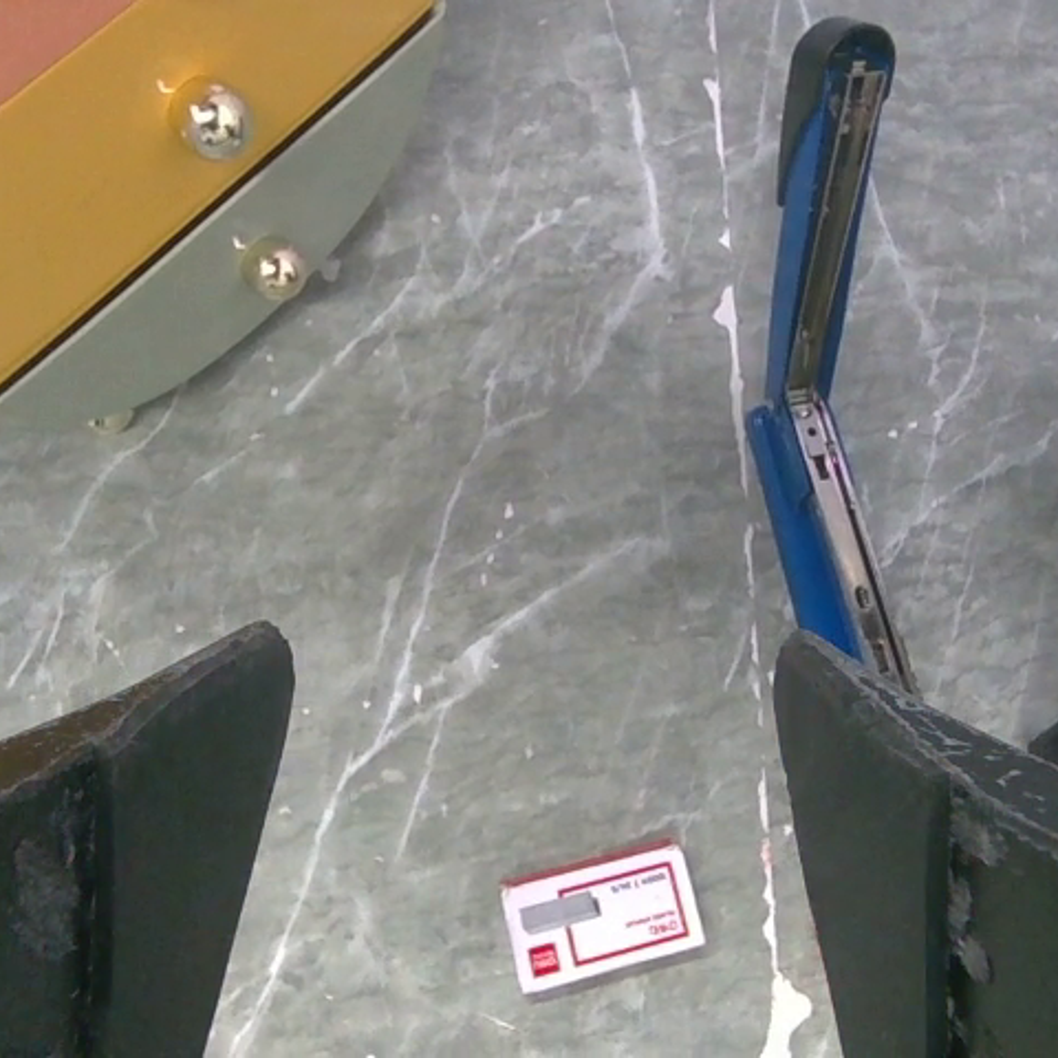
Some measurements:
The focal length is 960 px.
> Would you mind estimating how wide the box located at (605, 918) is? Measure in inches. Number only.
1.5
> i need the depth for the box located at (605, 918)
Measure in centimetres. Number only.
34.4
